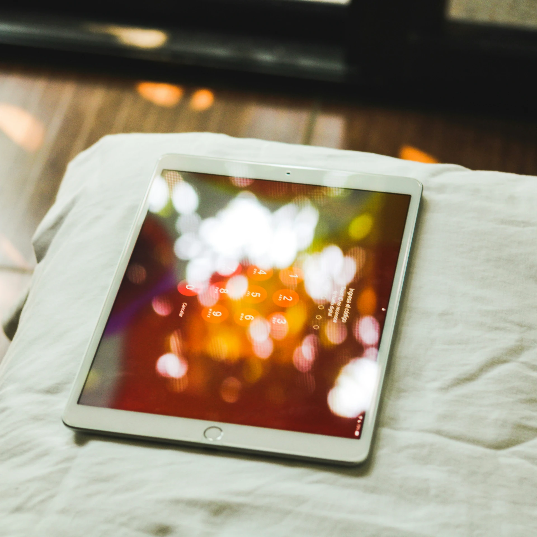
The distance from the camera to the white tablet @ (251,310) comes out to 508 mm.
